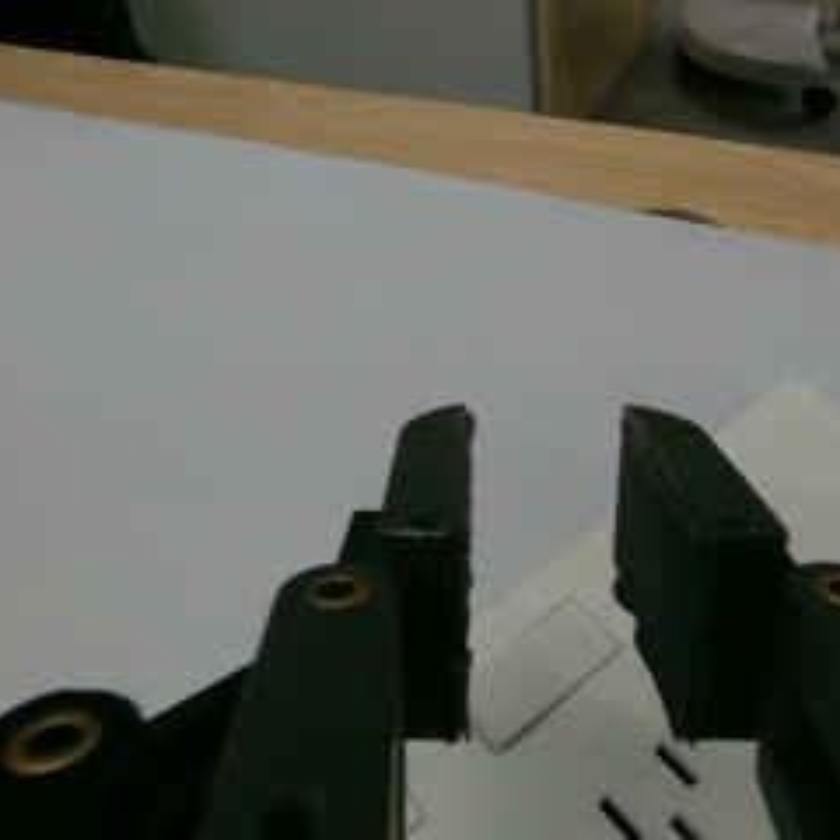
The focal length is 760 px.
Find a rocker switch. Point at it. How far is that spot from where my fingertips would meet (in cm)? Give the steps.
Where the fingertips would meet: pixel (538, 463), depth ≈ 11.2 cm
Rocker switch: pixel (537, 670), depth ≈ 13.3 cm
Ahead = object depth - fingertip depth = 13.3 - 11.2 = 2.1 cm
Right of the fingertips ≈ 0.2 cm
Down from the fingertips ≈ 3.7 cm
Total distance = √(ahead² + right² + down²) = √(2.1² + 0.2² + 3.7²) = 4.3 cm
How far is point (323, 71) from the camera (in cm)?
149.5
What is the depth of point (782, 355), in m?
0.215
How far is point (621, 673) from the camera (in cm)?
13.1
